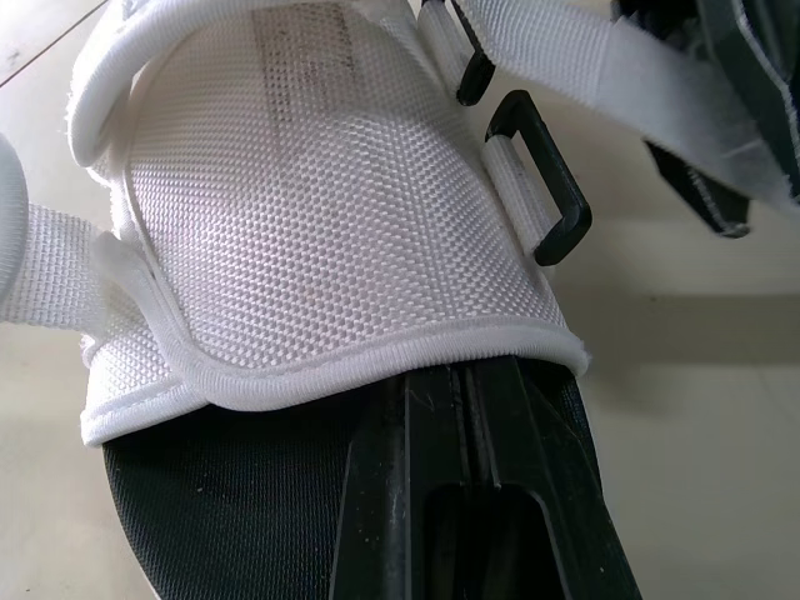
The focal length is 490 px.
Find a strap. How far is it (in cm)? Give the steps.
Position in the image: (613, 68)
Edge pixels: (617, 120), (658, 41)
Span in the image = √((658 - 617)² + (120 - 41)²) = 89 px
Actual span ≈ 1.4 cm
Depth = focal length · actual span / span in the image = 490 · 1.4 / 89 = 7.7 cm
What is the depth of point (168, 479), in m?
0.093
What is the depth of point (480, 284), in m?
0.074
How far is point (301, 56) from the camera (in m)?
0.092
